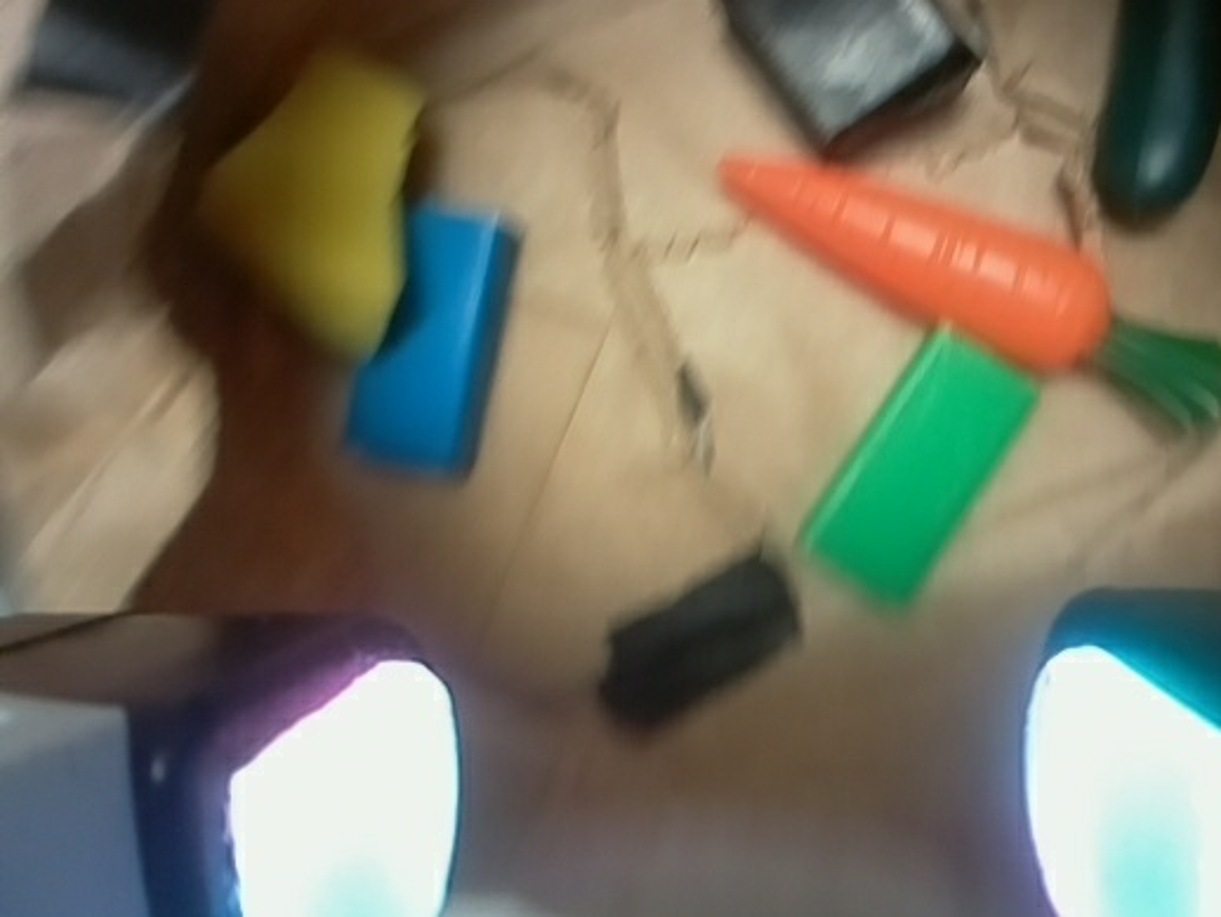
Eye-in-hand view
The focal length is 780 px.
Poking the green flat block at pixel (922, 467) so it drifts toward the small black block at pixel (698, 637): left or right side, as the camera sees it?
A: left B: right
B
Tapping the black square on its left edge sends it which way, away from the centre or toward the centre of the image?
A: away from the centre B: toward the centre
A
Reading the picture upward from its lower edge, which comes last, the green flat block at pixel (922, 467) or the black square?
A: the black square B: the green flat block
A
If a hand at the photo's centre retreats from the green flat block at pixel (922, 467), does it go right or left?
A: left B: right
A
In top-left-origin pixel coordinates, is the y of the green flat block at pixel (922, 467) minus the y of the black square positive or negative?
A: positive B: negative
A
